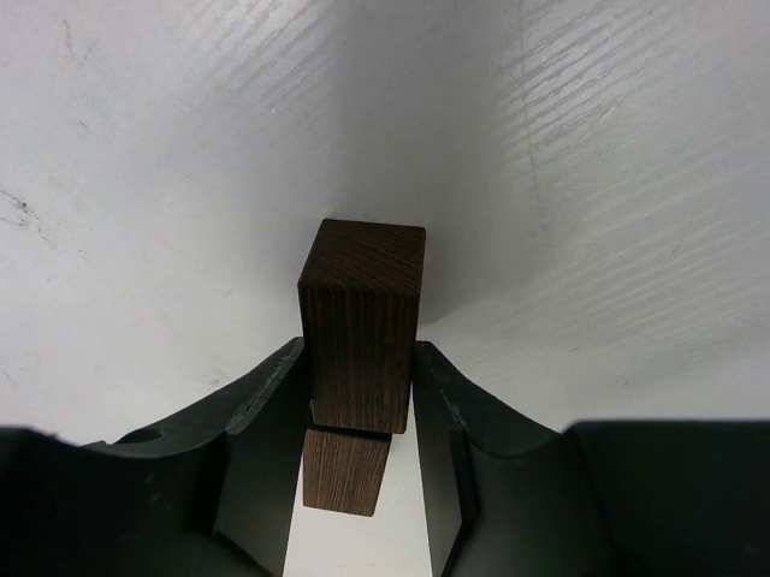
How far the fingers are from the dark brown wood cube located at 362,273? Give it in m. 0.038 m.
